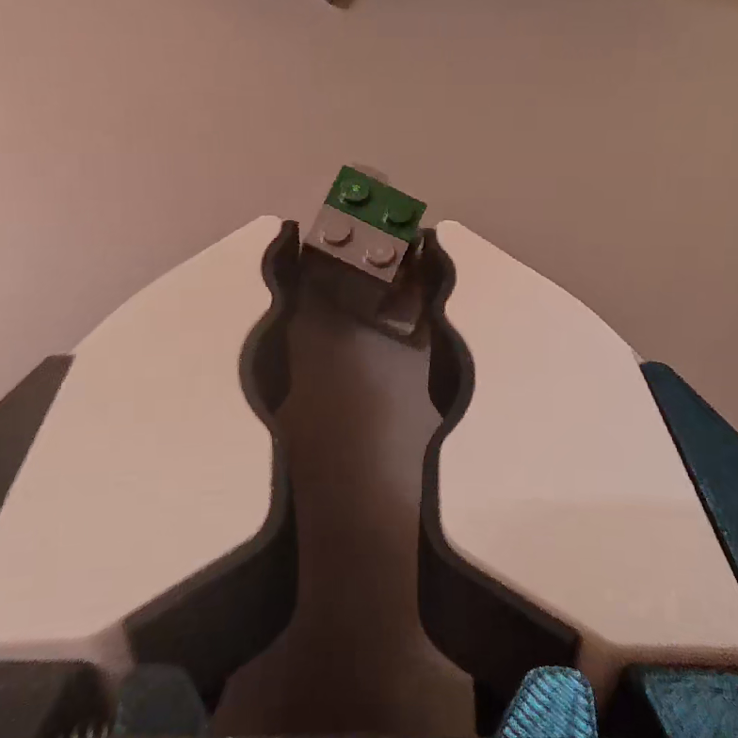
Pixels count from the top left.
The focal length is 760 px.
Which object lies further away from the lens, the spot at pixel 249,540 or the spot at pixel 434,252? the spot at pixel 434,252
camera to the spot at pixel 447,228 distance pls 12cm
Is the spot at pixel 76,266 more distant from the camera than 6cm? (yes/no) yes
